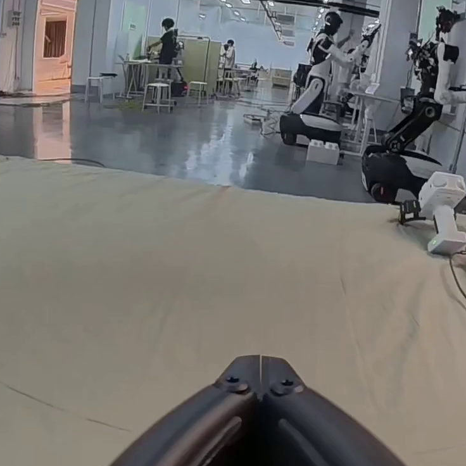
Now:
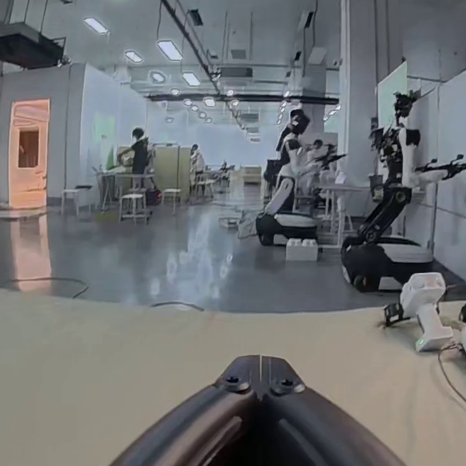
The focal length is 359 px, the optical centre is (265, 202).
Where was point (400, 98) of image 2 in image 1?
[443, 13]
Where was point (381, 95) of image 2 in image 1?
[424, 11]
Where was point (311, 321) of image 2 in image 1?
[325, 207]
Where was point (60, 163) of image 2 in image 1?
[86, 52]
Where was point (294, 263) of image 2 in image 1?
[314, 164]
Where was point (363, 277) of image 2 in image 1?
[381, 186]
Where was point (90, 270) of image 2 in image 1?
[110, 153]
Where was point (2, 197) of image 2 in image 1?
[25, 85]
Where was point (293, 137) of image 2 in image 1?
[326, 37]
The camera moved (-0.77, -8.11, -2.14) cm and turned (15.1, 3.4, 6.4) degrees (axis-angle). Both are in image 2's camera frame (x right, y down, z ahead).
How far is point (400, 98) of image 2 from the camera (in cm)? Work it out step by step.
Same point in image 1: (443, 13)
Lens distortion: too large to triangulate
Estimated depth ≈ 262.1 cm
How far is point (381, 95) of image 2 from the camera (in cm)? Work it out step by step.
Same point in image 1: (424, 11)
Lens distortion: too large to triangulate
Estimated depth ≈ 441.4 cm
